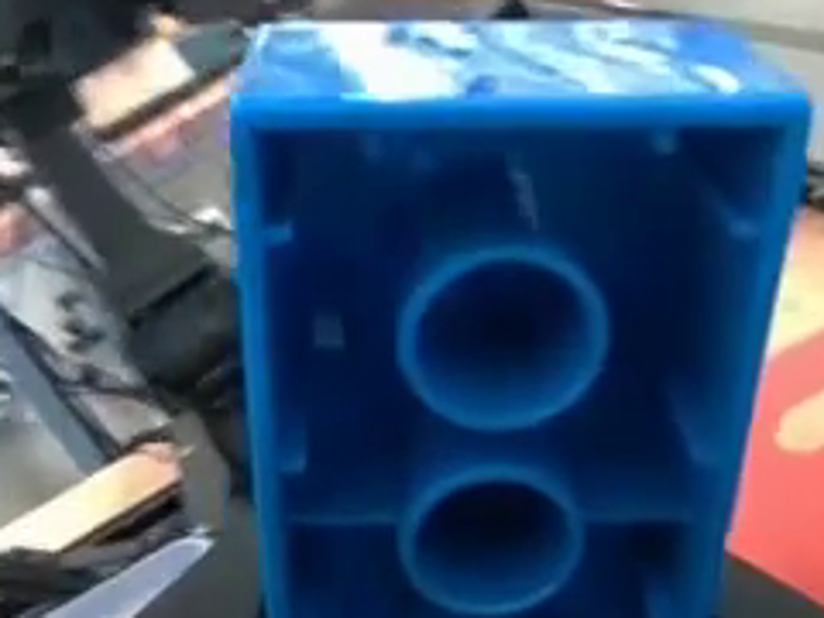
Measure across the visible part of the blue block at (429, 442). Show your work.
Real span ≈ 3.3 cm
Edge pixels: (252, 442), (743, 442)
Span in the image = 743 - 252 = 491 px
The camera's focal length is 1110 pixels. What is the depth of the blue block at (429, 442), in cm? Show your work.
Distance from the camera = focal length * real span / span in the image = 1110 * 3.3 / 491 = 7.5 cm
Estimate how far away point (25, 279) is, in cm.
189.6
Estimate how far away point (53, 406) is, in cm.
194.4
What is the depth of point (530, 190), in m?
0.070
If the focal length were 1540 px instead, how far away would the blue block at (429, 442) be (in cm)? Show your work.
Distance from the camera = focal length * real span / span in the image = 1540 * 3.3 / 491 = 10.4 cm
